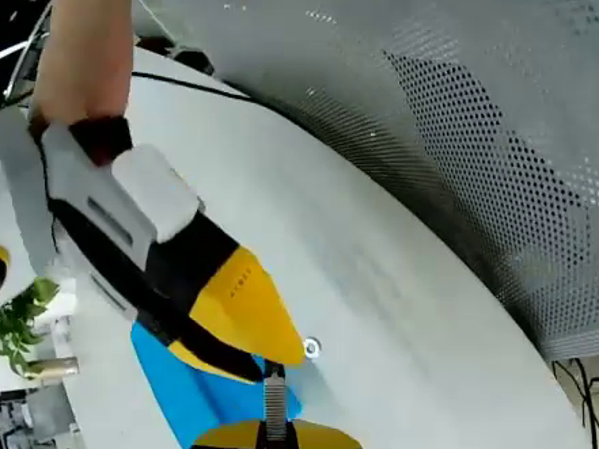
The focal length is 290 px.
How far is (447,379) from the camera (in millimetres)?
142

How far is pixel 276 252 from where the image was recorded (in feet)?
0.743

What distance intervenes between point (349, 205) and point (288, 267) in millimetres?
67

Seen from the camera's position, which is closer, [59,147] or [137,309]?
[59,147]

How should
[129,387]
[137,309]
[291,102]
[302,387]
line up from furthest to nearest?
[129,387], [291,102], [302,387], [137,309]

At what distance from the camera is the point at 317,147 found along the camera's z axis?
0.728 feet

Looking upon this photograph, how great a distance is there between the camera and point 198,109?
1.062ft

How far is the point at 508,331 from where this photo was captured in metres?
0.129

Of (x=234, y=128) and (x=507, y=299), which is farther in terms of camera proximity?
(x=234, y=128)

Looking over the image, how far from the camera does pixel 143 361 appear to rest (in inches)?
9.22

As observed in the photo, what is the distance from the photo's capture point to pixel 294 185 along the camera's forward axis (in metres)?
0.227

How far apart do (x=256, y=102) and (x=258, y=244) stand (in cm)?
14.6

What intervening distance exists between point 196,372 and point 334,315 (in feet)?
0.562

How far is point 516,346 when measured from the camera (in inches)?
4.86

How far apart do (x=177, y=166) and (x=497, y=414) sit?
0.394 m

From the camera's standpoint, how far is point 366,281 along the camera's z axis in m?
0.184

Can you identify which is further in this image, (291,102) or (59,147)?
(291,102)

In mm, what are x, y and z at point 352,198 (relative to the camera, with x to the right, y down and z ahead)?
(37, -19, 199)

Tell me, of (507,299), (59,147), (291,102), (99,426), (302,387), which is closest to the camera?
(59,147)

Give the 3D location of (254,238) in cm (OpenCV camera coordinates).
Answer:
(-3.8, 1.1, 24.1)

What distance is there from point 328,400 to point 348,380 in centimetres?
2.5

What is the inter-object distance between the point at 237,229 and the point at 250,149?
0.077 m

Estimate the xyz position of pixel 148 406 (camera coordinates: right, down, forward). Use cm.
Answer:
(-22.4, 25.9, 31.5)
